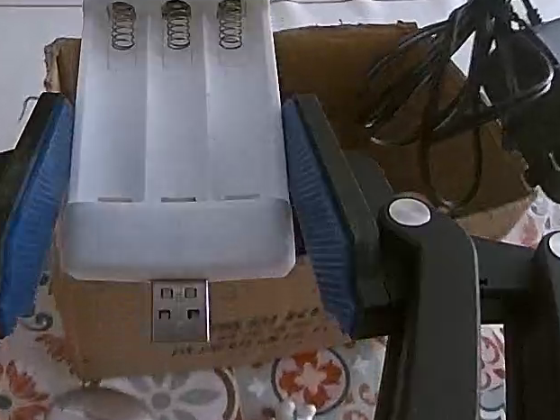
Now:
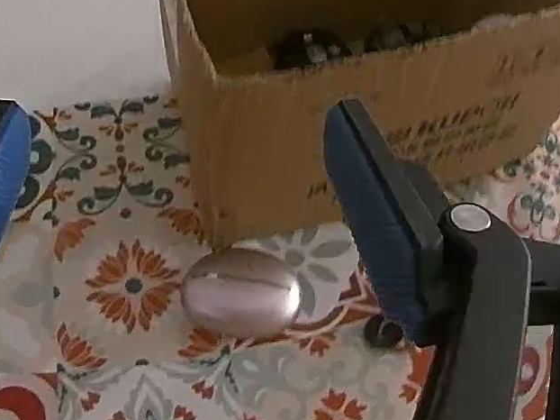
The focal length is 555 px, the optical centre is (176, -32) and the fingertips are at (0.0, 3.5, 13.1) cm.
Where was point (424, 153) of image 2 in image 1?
[295, 330]
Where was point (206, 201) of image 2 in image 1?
[71, 344]
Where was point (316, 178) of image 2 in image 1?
[178, 344]
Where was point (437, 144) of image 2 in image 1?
[310, 324]
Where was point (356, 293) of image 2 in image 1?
out of view
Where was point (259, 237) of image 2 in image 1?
[129, 376]
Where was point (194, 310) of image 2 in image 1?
out of view
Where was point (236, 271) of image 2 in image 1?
[97, 411]
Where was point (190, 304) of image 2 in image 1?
out of view
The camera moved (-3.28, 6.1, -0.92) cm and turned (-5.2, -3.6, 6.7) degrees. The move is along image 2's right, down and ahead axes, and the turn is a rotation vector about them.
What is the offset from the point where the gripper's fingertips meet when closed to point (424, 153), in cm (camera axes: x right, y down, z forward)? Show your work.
In image 1: (295, 330)
Lens distortion: too large to triangulate
Depth by eye ≈ 26.5 cm
Right of the camera ≈ 13.3 cm
Down from the camera ≈ 10.0 cm
From the fingertips = (right, down, depth) − fingertips = (13.3, 10.0, 26.5) − (0.0, 3.5, 13.1) = (13.3, 6.5, 13.4) cm
Is that point where the fingertips would close? no
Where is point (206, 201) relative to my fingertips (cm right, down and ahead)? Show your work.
In image 1: (71, 344)
Lens distortion: too large to triangulate
Depth by eye ≈ 26.4 cm
Right of the camera ≈ 1.5 cm
Down from the camera ≈ 11.8 cm
From the fingertips = (right, down, depth) − fingertips = (1.5, 11.8, 26.4) − (0.0, 3.5, 13.1) = (1.5, 8.3, 13.3) cm
Is that point where the fingertips would close? no
